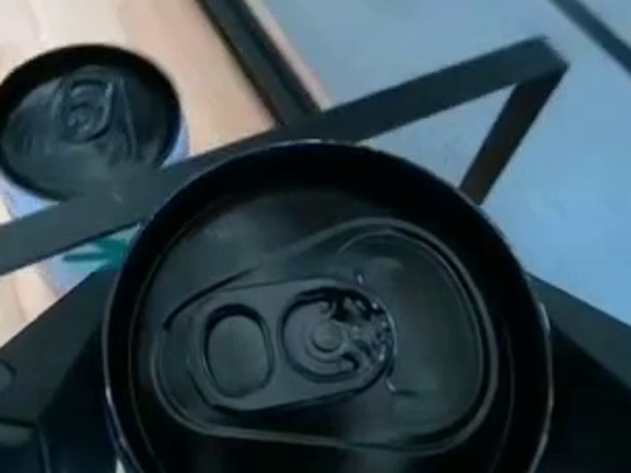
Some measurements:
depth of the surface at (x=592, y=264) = 133.5 centimeters
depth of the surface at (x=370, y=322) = 8.3 centimeters
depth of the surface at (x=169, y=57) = 39.8 centimeters
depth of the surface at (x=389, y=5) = 168.9 centimeters
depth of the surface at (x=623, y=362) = 8.0 centimeters
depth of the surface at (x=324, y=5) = 166.1 centimeters
